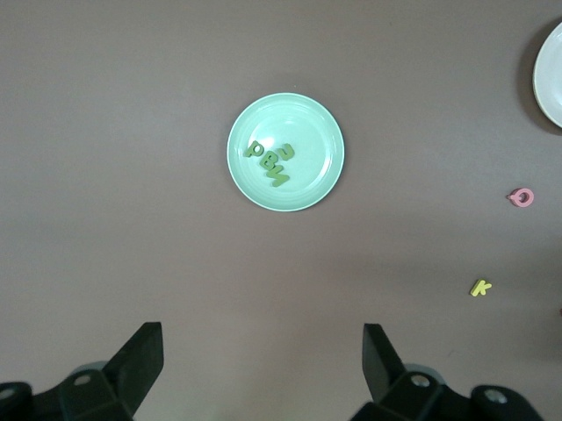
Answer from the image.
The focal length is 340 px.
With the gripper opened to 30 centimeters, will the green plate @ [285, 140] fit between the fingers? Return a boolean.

True

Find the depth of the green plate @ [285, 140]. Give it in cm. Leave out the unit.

59.3

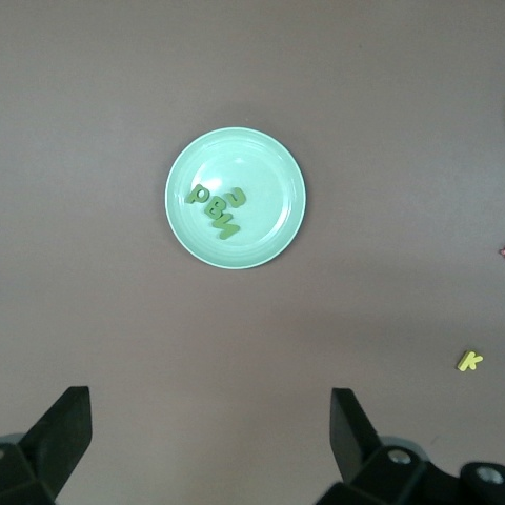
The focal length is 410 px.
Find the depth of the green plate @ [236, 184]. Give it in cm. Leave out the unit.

59.4

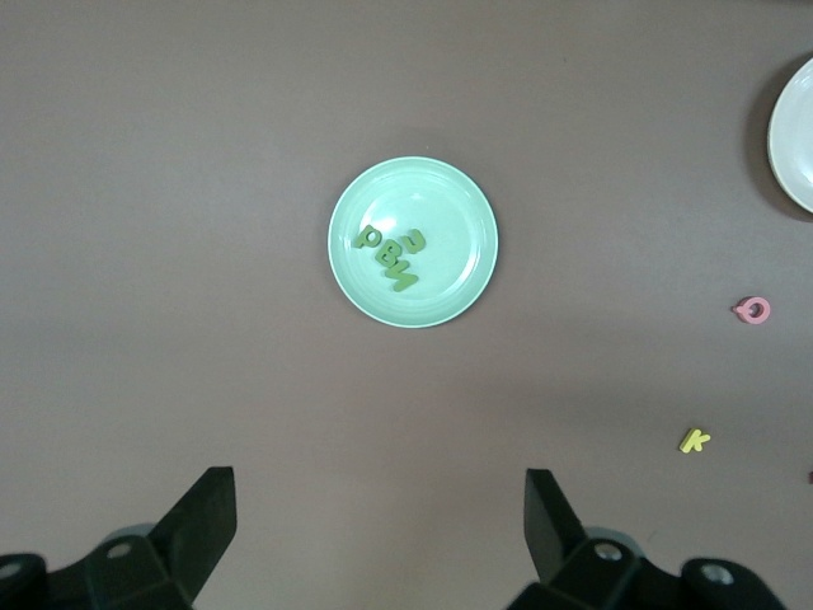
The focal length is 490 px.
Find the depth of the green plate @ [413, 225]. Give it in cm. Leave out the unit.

59.4

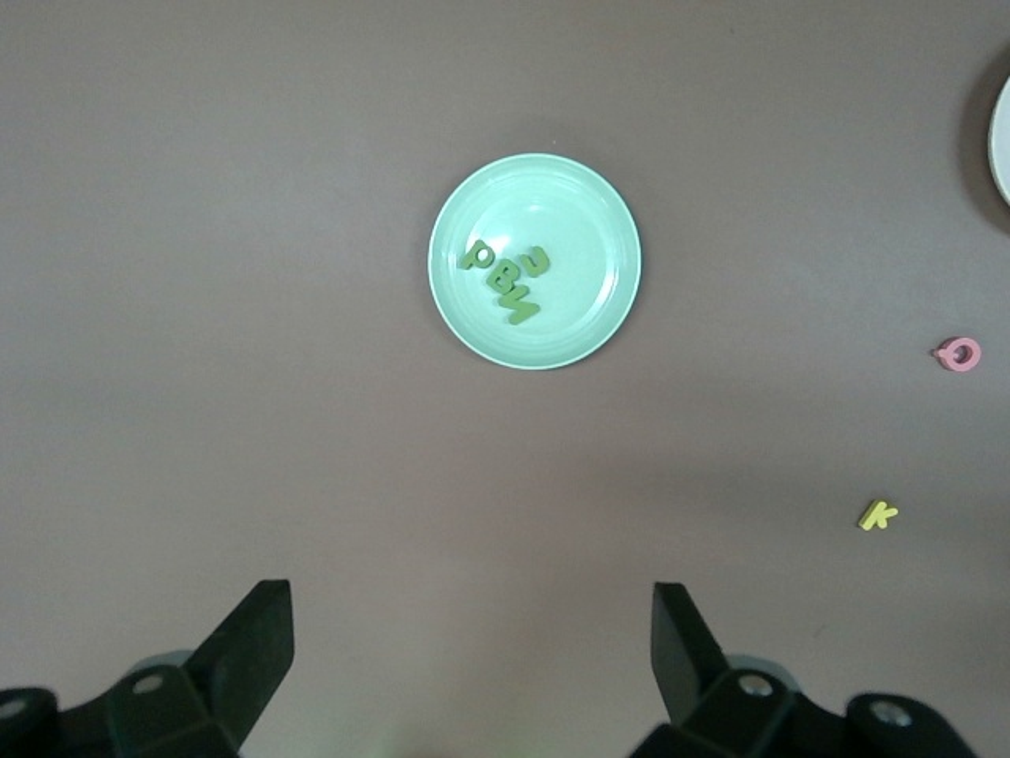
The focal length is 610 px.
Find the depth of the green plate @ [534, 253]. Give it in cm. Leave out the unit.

58.9

